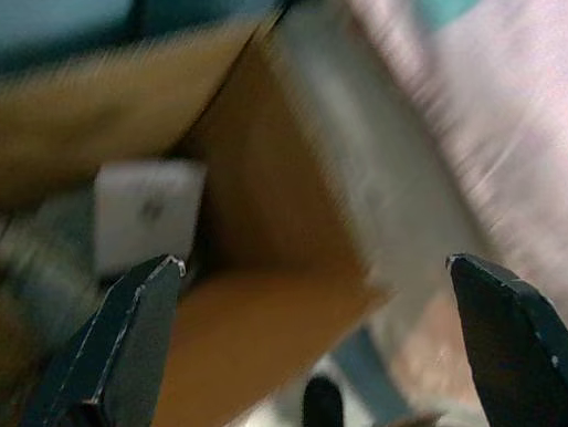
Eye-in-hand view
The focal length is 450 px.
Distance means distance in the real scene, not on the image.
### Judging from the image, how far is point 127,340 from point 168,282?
about 1.0 inches

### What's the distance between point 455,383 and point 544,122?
about 11.6 inches

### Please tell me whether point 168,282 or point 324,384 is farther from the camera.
point 324,384

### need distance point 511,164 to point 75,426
about 11.9 inches

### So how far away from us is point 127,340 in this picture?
about 2.9 inches

